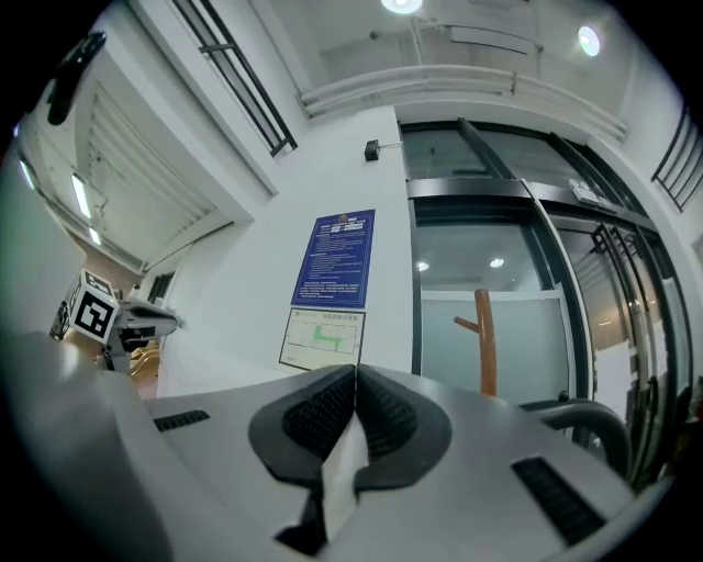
Guess how far the spot at column 426, row 169 is from the lens. I need it in mm. Digits only.
=> 1446
Using depth, how far is the spot at column 263, row 338 from the spot at column 366, row 229? I need it in mm. Digits only.
=> 608
The spot at column 366, row 229 or the spot at column 466, row 172: which one is farther away from the camera?
=> spot at column 466, row 172
Camera-to-spot at column 275, row 228 range? I need it in mm. Digits only.
=> 900
Determine the distance from the spot at column 275, row 228 to the spot at column 413, row 338. I need it in mm. Digits only.
=> 924
Is the spot at column 219, row 292 at a shallower depth than the spot at column 413, row 338?
=> no
Compute the depth of the spot at column 263, row 338 in camera coordinates. I need it in mm. Digits only.
=> 594
How far is the spot at column 426, row 169 from the spot at column 466, row 172? I need it in mm. Digits only.
=> 403
